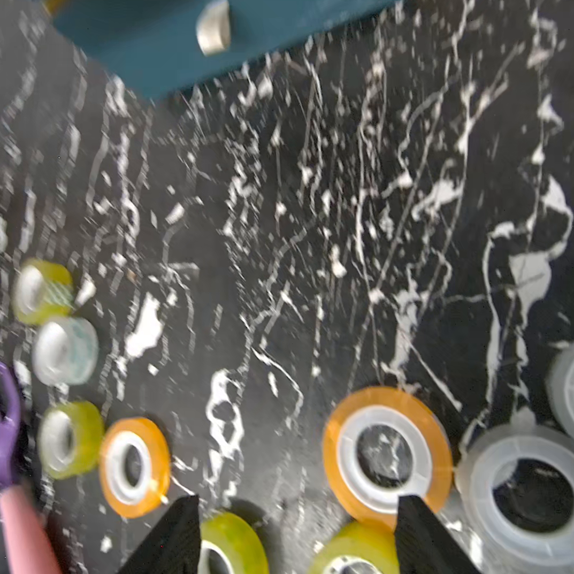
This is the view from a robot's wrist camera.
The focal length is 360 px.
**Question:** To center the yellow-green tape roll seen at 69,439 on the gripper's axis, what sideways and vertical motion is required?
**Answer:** left 16.0 centimeters / down 9.8 centimeters

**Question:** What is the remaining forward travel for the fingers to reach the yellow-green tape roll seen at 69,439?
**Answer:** ~12.1 centimeters

